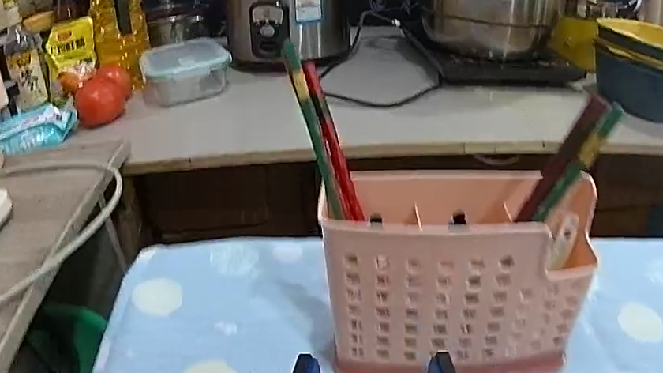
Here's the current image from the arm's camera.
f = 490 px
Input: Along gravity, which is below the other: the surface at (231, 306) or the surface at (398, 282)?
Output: It's the surface at (231, 306).
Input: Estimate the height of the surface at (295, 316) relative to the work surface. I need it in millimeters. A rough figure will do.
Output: Its height is 0mm.
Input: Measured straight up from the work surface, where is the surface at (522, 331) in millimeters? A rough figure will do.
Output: It's 53mm up.
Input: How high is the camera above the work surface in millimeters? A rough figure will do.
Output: The camera is at 307mm.
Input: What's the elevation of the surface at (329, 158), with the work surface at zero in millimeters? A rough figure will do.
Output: It's 161mm up.
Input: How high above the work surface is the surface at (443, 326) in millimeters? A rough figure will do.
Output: It's 60mm up.
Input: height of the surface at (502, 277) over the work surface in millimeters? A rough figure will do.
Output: It's 107mm up.
